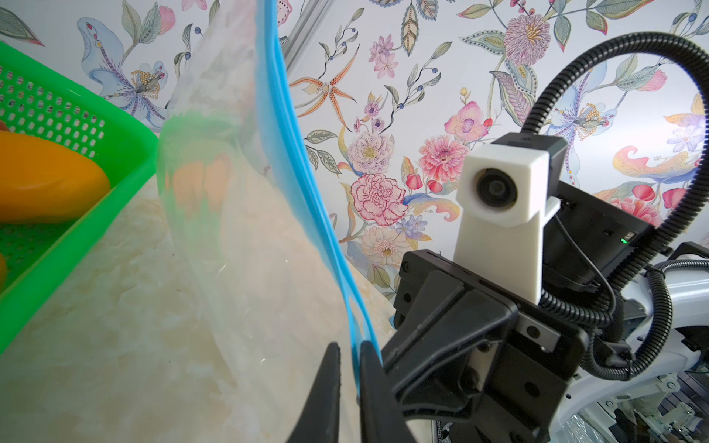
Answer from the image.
Quick one: the surface at column 537, row 201 or the surface at column 596, row 33, which is farther out from the camera?
the surface at column 596, row 33
Do you think the surface at column 577, row 248 or the surface at column 468, row 340 is closer to the camera?
the surface at column 468, row 340
Give me the direct distance from the surface at column 453, row 328 to the surface at column 456, row 404.
1.5 in
What's the depth to the surface at column 453, row 328?
4.7 in
The surface at column 537, row 201 from the surface at column 468, row 340, distance?
2.6 in
Quick sanity check: the surface at column 456, row 404 more than 10 in out from the camera?
no
